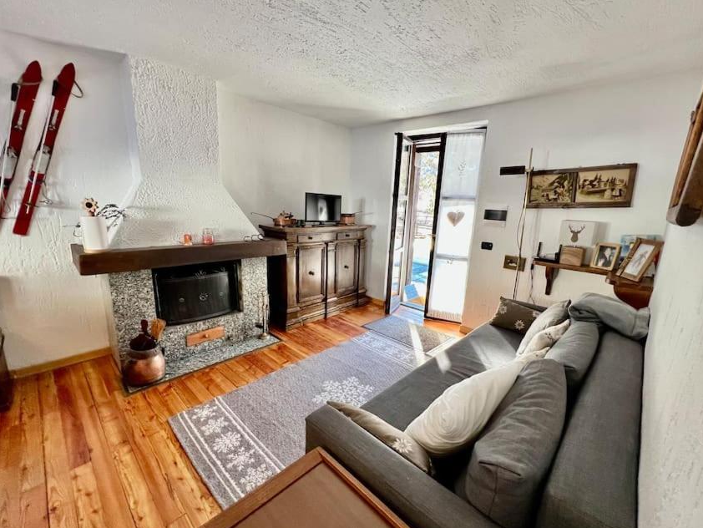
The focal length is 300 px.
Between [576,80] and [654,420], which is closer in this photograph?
[654,420]

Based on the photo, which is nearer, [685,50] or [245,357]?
[685,50]

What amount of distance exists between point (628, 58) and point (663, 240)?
1302 millimetres

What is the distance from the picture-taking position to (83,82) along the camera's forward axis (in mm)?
2324

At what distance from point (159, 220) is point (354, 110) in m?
2.33

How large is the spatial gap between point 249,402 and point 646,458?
2129 millimetres

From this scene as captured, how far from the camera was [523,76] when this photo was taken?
2.35 meters

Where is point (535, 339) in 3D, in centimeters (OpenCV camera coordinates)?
(104, 43, 170)

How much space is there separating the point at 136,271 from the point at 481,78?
10.2 feet

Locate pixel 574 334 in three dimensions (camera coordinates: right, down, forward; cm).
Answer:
(118, 38, 159)

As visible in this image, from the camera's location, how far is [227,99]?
3.09m

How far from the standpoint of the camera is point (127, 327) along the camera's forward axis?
241 cm

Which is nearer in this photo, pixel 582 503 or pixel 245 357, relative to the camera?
pixel 582 503

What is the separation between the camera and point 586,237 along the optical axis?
2.62m

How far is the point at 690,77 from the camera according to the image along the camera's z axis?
215 cm

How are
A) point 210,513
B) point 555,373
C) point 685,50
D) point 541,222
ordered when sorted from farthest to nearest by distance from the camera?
1. point 541,222
2. point 685,50
3. point 210,513
4. point 555,373

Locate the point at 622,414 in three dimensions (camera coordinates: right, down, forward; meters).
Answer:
(0.90, 0.50, 0.99)

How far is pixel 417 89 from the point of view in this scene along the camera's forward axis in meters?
2.72

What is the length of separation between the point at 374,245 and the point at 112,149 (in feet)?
9.80

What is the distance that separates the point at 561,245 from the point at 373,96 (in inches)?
87.6

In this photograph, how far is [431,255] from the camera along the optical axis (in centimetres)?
380

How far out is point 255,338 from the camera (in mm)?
3149

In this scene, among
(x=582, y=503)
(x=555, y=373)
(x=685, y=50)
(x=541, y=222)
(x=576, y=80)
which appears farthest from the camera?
(x=541, y=222)
